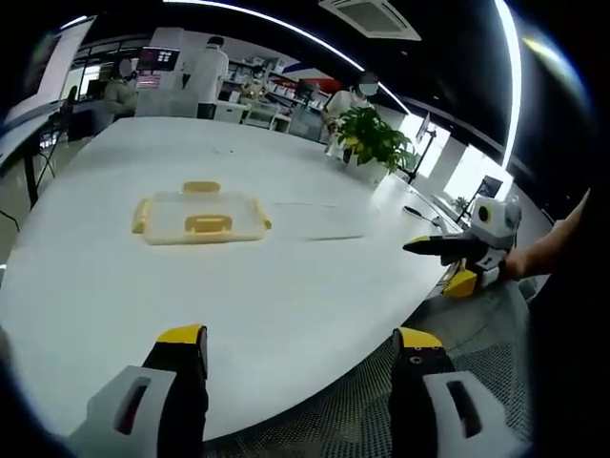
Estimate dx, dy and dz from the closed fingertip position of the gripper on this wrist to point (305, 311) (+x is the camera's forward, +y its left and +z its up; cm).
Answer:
(9.1, -0.7, -3.3)

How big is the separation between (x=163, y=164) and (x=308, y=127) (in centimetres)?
326.7

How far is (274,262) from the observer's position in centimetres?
25.8

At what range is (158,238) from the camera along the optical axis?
0.674 feet

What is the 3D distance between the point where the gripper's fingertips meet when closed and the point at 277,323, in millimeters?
78

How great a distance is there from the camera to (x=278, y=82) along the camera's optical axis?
4590 millimetres

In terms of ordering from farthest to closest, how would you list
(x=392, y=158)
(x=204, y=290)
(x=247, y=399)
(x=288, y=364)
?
(x=392, y=158)
(x=204, y=290)
(x=288, y=364)
(x=247, y=399)

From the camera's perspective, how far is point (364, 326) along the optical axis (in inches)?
8.85

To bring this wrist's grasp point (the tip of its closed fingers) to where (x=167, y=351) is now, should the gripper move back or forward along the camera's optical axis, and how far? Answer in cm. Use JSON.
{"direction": "back", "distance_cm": 5.8}

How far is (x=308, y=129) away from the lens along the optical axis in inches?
122.41

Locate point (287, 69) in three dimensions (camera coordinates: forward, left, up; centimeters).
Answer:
(449.5, 42.1, 499.0)

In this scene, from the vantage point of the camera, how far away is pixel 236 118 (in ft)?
8.374

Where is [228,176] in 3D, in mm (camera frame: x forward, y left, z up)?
(402, 157, 128)

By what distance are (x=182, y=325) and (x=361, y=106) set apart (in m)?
1.875

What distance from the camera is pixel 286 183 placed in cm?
48.3

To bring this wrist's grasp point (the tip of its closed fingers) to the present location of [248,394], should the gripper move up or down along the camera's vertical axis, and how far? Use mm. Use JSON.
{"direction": "down", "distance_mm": 78}

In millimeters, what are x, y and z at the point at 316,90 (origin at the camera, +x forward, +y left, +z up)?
(3758, -355, 3362)

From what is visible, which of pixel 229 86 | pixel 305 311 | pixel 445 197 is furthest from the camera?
pixel 445 197

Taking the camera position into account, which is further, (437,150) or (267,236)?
(437,150)

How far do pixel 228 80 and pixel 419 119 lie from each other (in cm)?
576.6

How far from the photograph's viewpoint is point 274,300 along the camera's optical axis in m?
0.213

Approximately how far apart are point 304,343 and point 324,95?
6.458 metres

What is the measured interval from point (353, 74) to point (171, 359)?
6.817 m

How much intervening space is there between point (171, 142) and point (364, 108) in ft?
2.732

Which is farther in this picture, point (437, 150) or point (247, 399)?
point (437, 150)

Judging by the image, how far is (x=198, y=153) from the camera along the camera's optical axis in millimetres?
458

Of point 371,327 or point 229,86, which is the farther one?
point 229,86
